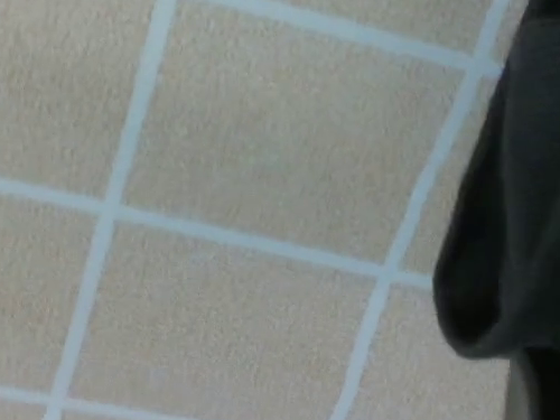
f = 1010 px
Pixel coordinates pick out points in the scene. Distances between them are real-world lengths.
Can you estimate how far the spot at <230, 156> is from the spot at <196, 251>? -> 1.8 centimetres
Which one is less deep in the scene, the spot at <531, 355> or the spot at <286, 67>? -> the spot at <531, 355>
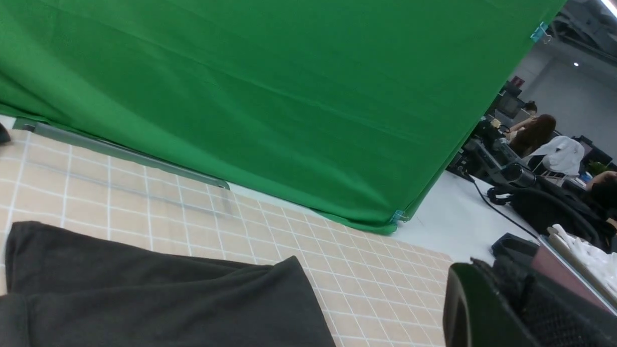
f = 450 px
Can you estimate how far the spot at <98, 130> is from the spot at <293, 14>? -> 31.0 centimetres
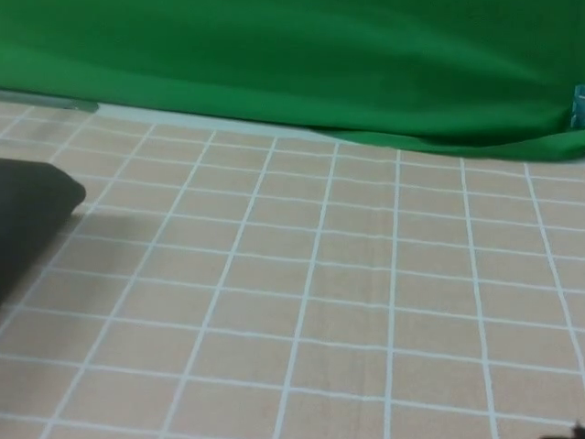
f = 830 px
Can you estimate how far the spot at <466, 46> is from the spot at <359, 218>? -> 16.6 centimetres
